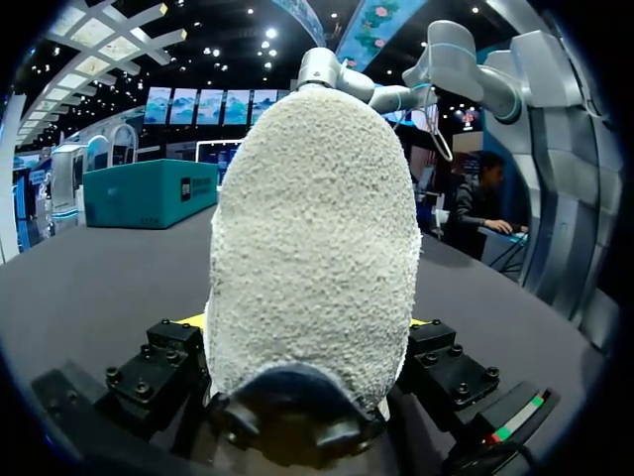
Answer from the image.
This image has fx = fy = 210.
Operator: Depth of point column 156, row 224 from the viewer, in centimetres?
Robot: 34.2cm
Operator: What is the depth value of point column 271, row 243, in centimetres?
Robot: 5.0cm
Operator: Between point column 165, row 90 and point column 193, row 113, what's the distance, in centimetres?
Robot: 111.7cm
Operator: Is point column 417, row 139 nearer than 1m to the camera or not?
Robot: no
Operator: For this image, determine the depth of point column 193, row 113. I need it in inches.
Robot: 150.2in
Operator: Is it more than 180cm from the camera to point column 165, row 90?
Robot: yes
